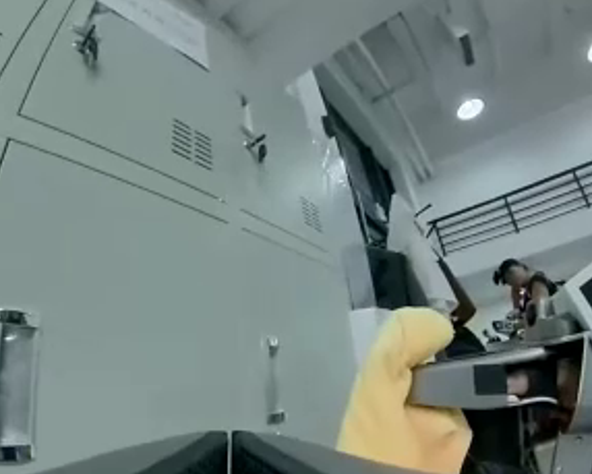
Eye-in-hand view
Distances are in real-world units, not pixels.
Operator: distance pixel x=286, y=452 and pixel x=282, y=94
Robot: 796 millimetres
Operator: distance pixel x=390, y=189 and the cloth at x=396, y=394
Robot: 6190 millimetres
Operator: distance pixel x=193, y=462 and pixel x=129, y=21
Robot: 540 millimetres
